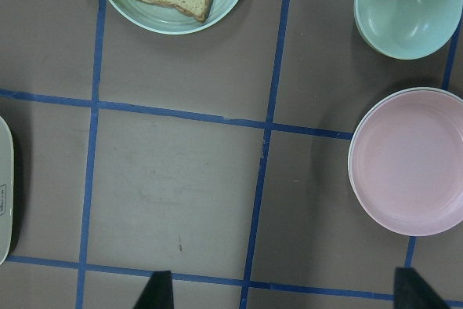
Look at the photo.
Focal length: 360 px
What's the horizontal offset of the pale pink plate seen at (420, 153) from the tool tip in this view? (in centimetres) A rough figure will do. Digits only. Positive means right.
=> +23
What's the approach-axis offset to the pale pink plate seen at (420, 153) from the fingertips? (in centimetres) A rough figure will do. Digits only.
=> 37
